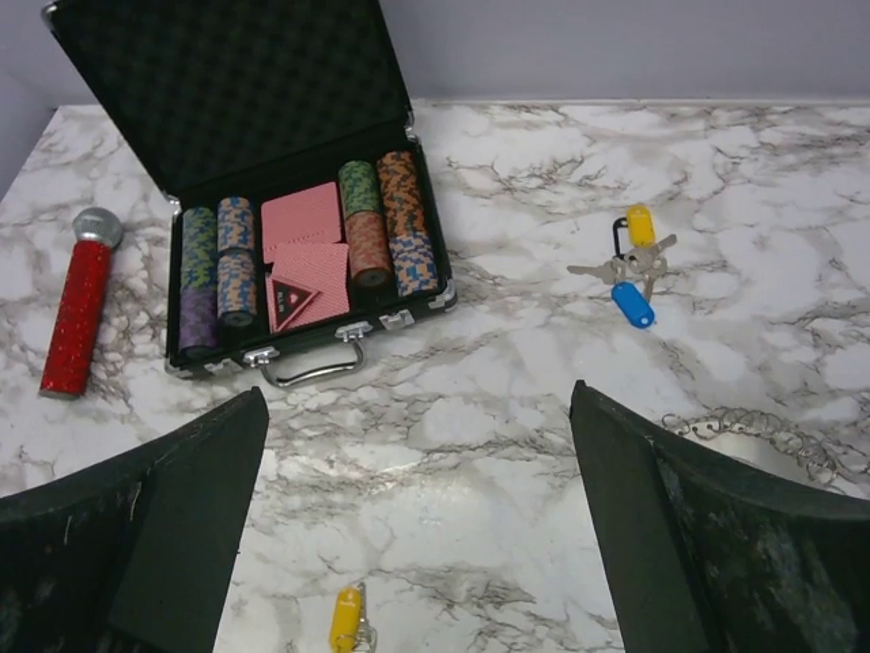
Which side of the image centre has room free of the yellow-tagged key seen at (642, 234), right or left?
left
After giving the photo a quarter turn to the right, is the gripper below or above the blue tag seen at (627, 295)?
above
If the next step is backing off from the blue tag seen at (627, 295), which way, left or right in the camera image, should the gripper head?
left
